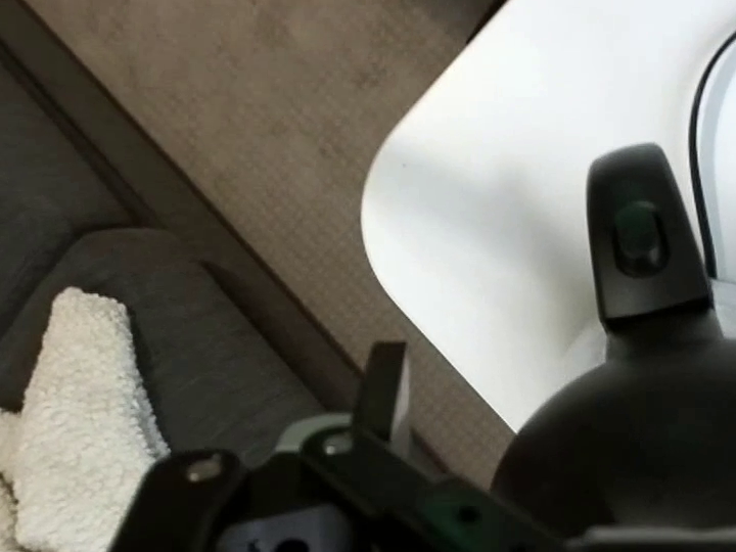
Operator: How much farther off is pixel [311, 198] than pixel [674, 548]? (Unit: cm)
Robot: Around 126.1 cm deeper.
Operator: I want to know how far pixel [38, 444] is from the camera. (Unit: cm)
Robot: Depth: 90.6 cm.
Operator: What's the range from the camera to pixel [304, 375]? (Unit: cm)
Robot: About 114.3 cm.
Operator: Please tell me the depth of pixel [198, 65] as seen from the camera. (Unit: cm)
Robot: Roughly 141.3 cm.
